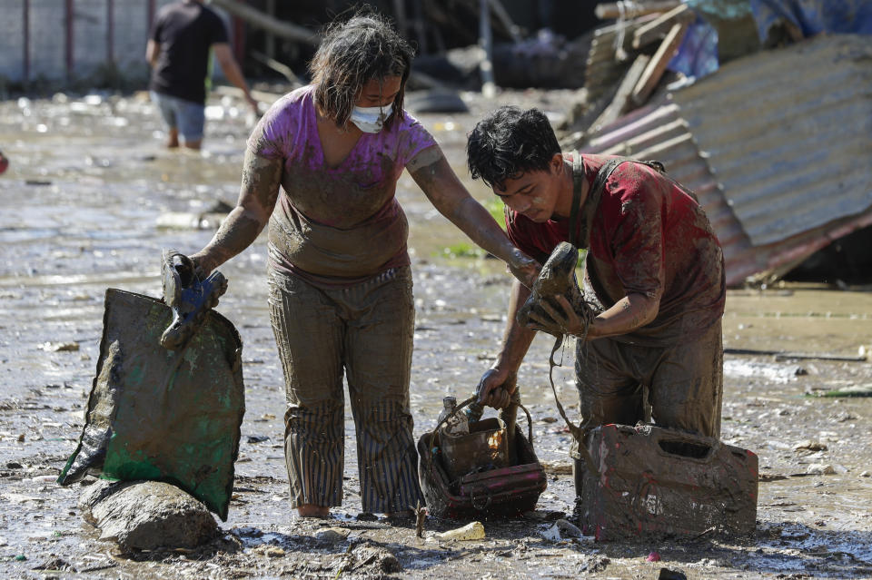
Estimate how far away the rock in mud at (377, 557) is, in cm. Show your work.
Edges: (352, 558), (400, 562)
True span ≈ 15.0 cm
Apparent span = √((400 - 352)² + (562 - 558)²) = 48 px
Focal length ≈ 2310 px
Distance = focal length · true span / apparent span = 2310 · 15.0 / 48 = 721.9 cm
